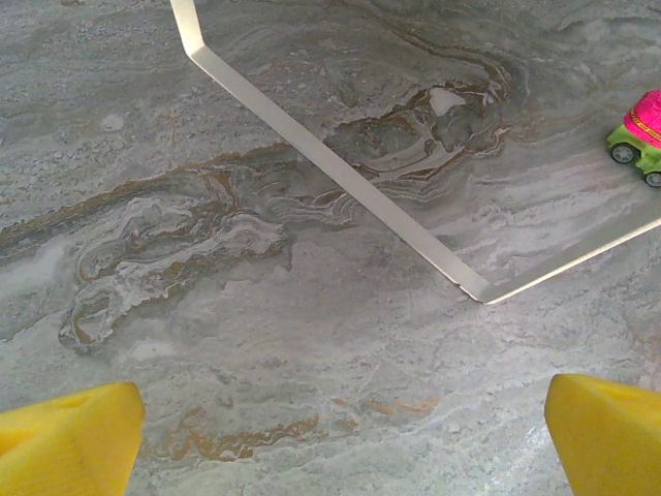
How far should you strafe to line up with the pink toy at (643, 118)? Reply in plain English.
I need to move sideways to line up with the pink toy at (643, 118), and the move is 16.2 cm right.

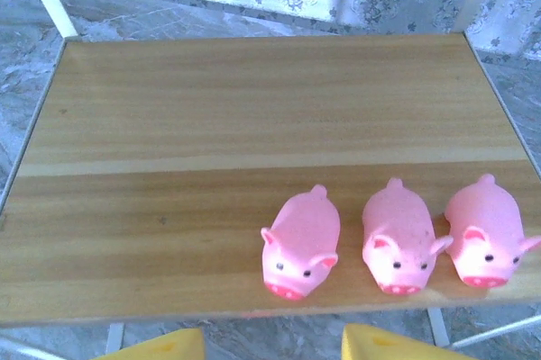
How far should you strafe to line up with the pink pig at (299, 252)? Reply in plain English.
I need to move sideways to line up with the pink pig at (299, 252), and the move is 1.1 cm right.

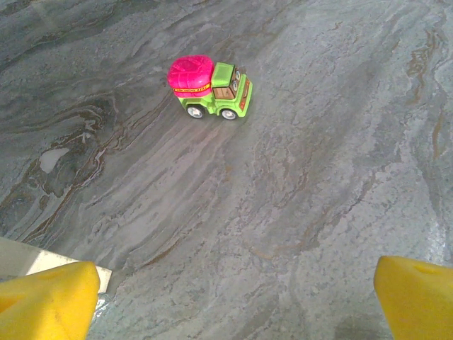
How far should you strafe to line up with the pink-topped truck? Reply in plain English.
I need to move sideways to line up with the pink-topped truck, and the move is 1.7 cm left.

